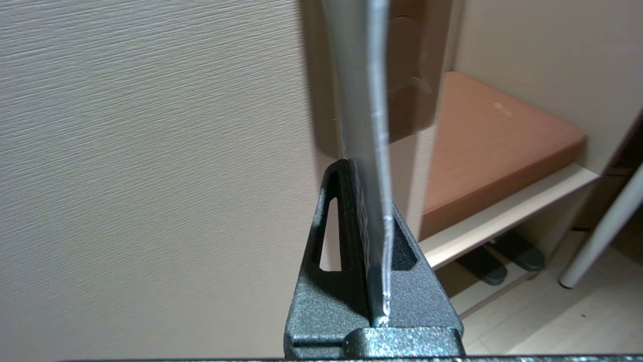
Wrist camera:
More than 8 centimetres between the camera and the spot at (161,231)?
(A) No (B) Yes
(B) Yes
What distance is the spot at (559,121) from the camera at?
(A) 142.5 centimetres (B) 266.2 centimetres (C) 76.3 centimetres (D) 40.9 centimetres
(C) 76.3 centimetres
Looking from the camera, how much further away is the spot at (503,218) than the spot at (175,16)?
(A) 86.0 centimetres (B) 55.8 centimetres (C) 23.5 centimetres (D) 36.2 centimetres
(B) 55.8 centimetres
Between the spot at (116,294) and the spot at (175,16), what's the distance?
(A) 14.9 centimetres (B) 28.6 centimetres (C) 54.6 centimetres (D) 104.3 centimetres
(A) 14.9 centimetres
